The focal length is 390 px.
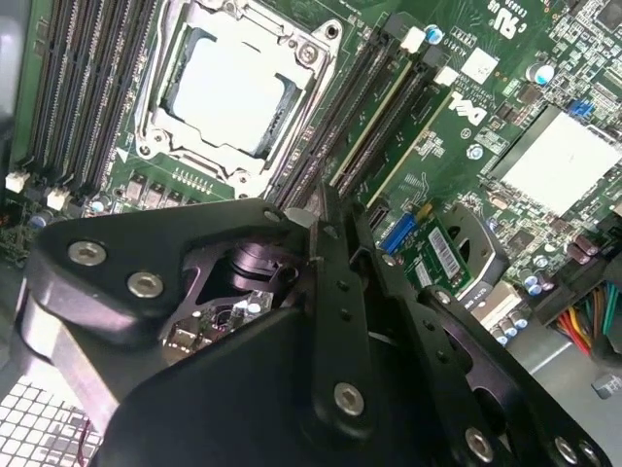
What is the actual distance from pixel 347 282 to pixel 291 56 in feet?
0.380

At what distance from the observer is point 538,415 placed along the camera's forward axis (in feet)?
0.286

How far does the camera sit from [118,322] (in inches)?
2.62

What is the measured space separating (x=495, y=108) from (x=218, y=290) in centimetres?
16.0

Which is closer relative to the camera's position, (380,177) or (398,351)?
(398,351)

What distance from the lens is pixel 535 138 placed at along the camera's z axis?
18.5cm

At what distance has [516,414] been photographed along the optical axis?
92 mm

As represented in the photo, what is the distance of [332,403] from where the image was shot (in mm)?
63

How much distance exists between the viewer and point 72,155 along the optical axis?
198mm

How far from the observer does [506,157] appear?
0.196 metres

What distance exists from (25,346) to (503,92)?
204 millimetres

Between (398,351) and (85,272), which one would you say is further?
(398,351)

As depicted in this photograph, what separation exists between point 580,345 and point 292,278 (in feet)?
0.622

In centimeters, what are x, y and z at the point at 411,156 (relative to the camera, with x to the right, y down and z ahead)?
(5.3, -3.9, 20.0)

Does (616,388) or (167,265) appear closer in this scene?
(167,265)

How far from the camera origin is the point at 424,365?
8.2 cm

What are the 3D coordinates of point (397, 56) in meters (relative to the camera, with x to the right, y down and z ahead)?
(0.038, -0.074, 0.163)

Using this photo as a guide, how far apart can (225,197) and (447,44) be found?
0.438 feet

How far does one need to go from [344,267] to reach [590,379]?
195mm

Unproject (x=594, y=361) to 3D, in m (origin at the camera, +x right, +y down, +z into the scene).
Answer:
(0.154, 0.071, 0.205)

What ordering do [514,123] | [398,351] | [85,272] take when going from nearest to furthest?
[85,272] < [398,351] < [514,123]

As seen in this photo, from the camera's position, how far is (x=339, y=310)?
87 mm

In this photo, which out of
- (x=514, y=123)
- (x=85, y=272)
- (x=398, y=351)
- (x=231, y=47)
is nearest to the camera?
(x=85, y=272)
